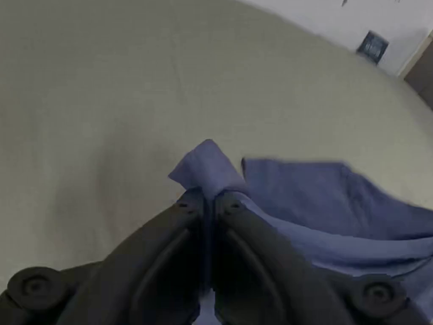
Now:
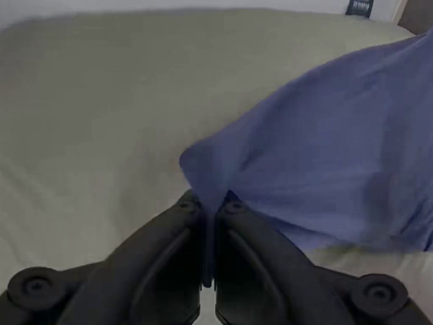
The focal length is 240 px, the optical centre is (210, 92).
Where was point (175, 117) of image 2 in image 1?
[153, 65]
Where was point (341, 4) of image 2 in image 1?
[354, 41]
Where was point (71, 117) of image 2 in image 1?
[40, 28]
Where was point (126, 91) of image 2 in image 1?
[110, 26]
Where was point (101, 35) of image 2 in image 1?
out of view
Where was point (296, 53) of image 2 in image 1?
[301, 61]
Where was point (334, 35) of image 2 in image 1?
[341, 62]
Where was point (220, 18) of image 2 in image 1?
[232, 6]
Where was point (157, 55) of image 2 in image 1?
[156, 10]
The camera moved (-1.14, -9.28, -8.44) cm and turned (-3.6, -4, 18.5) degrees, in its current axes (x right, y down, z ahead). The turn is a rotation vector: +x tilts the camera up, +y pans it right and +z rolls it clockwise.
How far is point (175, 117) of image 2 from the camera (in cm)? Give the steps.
In image 1: (153, 65)
Lens distortion: small
Corrected for the turn = (153, 65) rotated by (3.6, 4, -18.5) degrees = (162, 67)
Parallax in y = 67 - 117 = -50 px
Pixels from centre = 67 - 92 = -25 px
Depth = (focal length * move down - pixels from centre * move ahead) / parallax = (240 * (-9.28) - (-25) * (-8.44)) / (-50) = (-2227.2 - 211) / (-50) = -2438.2 / (-50) = 48.8 cm
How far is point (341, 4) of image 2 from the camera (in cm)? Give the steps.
In image 1: (354, 41)
Lens distortion: too large to triangulate
Estimated depth: about 105.1 cm
